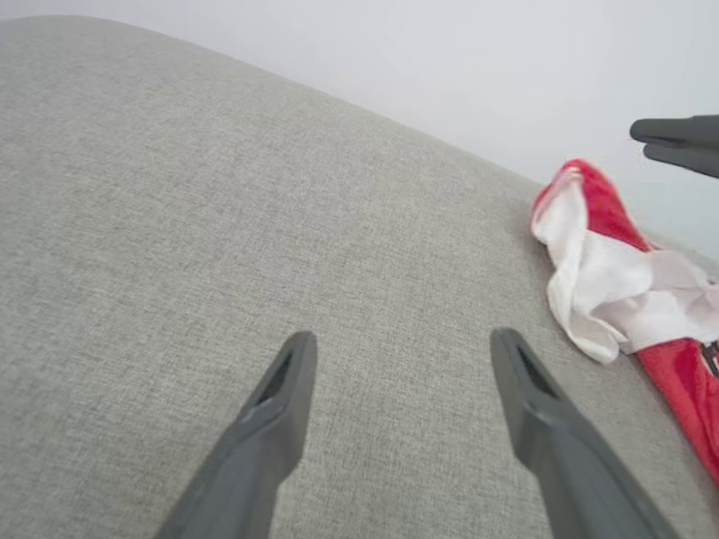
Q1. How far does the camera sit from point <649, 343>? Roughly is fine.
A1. 22 cm

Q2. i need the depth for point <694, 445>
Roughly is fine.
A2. 20 cm

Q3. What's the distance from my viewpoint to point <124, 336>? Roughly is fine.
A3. 17 cm

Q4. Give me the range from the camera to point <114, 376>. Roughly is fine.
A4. 16 cm

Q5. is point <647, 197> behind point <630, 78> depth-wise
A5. yes

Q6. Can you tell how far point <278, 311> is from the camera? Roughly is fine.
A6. 20 cm

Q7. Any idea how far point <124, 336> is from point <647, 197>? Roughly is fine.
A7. 63 cm

